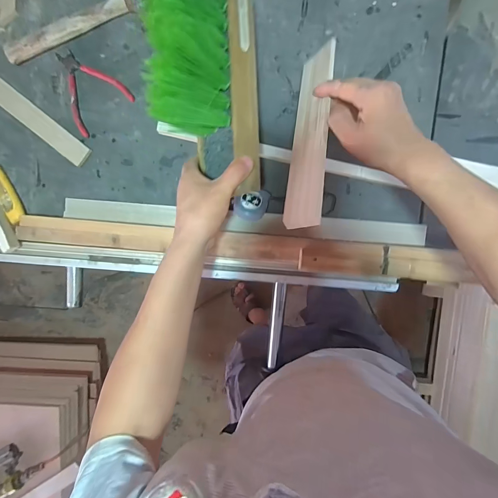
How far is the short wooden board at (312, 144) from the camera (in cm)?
39.8
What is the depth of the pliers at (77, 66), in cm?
53.9
